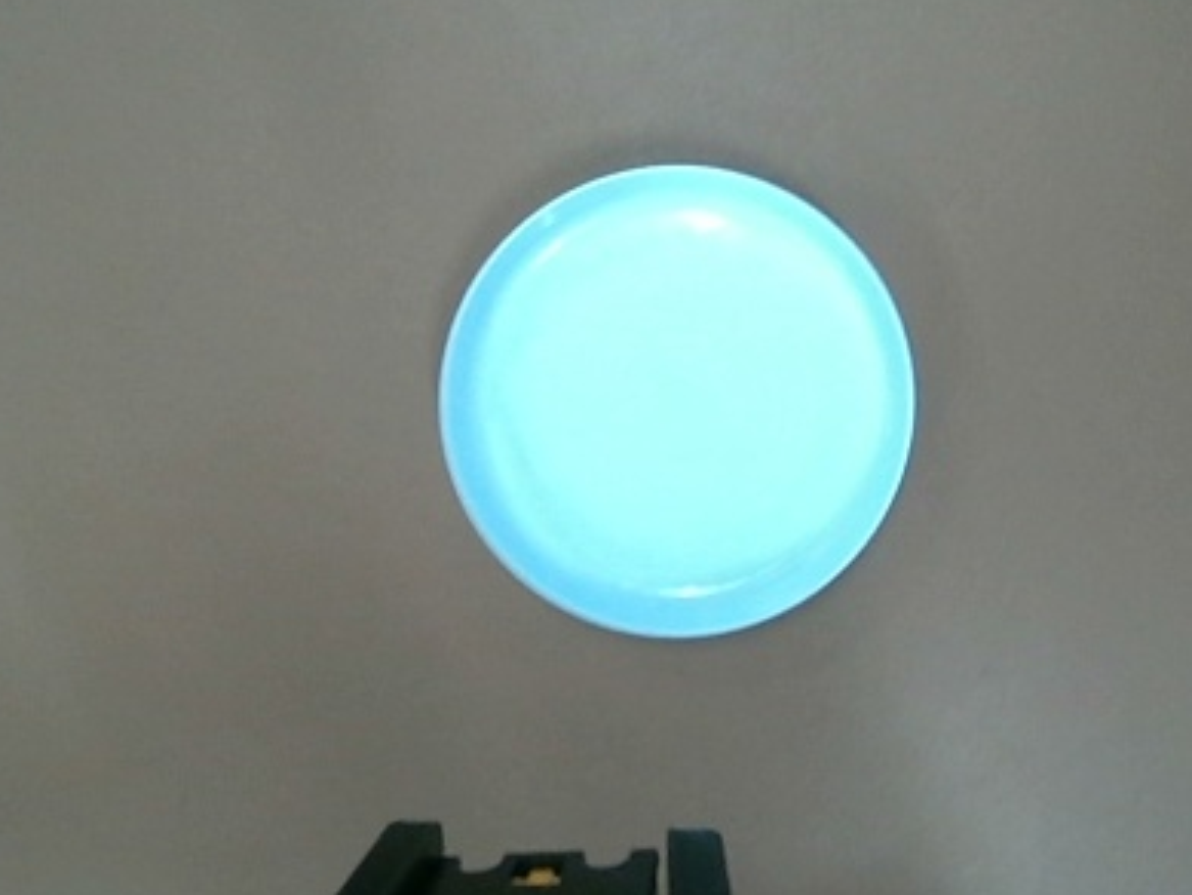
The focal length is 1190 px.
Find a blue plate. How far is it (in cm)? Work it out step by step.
Position in the image: (678, 406)
Opposite edges: (439, 401), (914, 401)
Span in pixels = 914 - 439 = 475 px
Actual span: about 18.7 cm
Distance = focal length * actual span / span in pixels = 1190 * 18.7 / 475 = 46.8 cm
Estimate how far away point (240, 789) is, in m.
0.528
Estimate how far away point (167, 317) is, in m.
0.493
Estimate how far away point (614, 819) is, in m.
0.519
